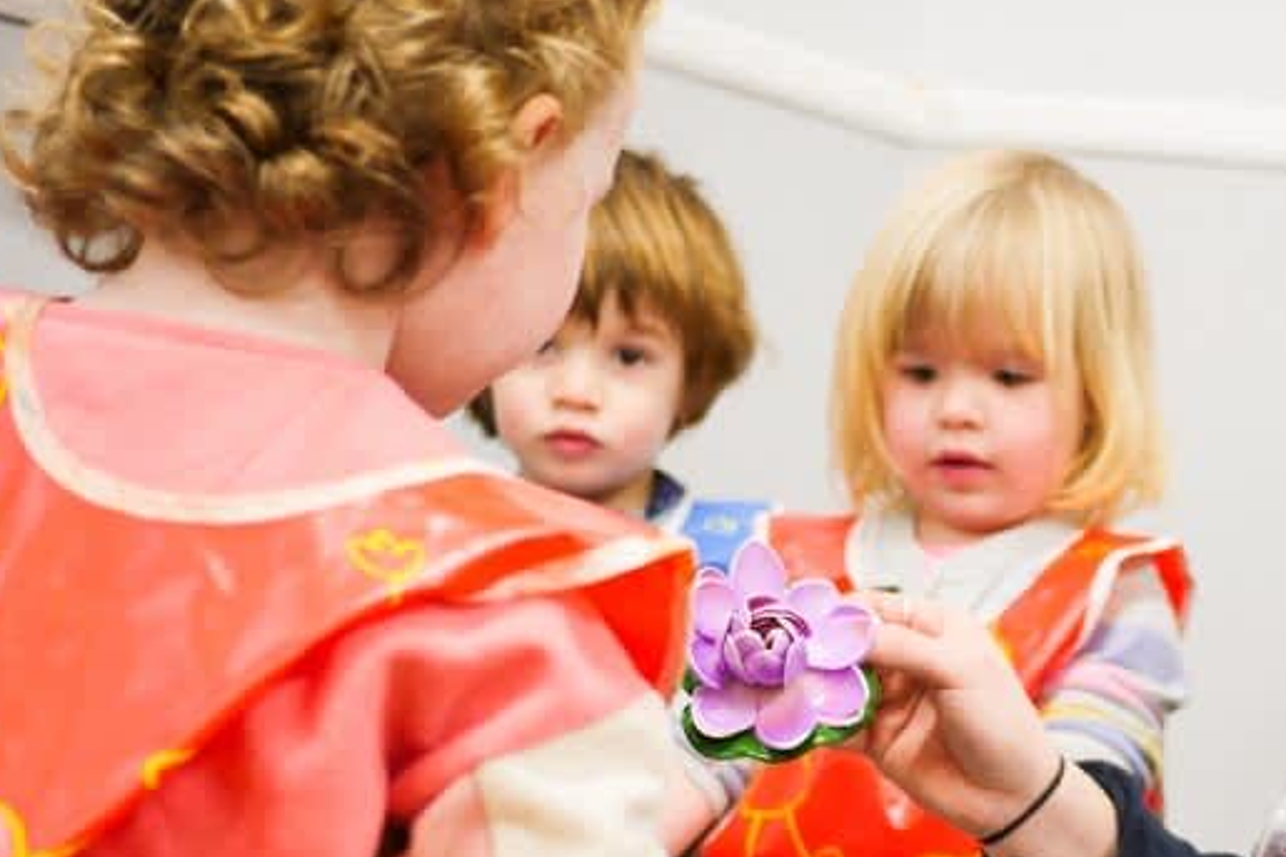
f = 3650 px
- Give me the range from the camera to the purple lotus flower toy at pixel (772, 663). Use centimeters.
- about 129.7 cm
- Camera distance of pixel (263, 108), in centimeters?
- about 113.0 cm
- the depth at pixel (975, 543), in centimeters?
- about 179.8 cm
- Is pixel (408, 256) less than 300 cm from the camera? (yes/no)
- yes
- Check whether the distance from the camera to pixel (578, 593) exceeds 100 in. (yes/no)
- no
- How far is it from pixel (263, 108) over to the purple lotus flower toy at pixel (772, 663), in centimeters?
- about 27.8 cm
